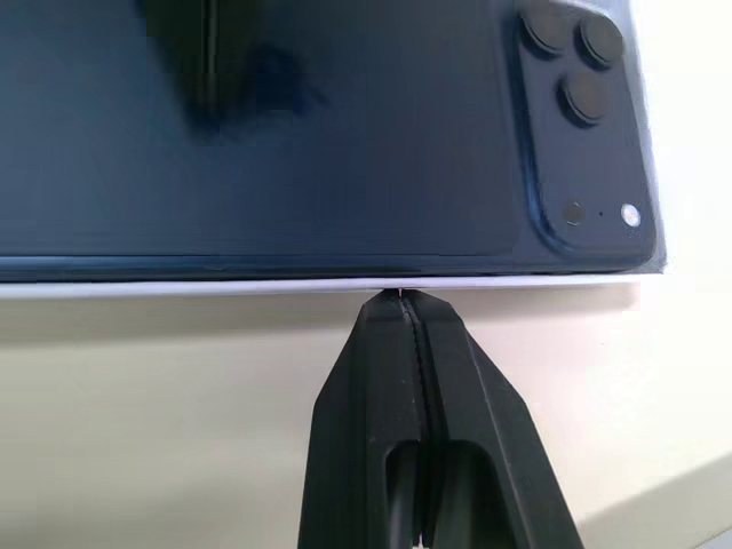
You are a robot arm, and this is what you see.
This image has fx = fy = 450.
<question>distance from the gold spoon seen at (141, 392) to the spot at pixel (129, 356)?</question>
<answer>gold spoon not found</answer>
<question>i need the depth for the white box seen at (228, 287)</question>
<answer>about 8.6 centimeters</answer>
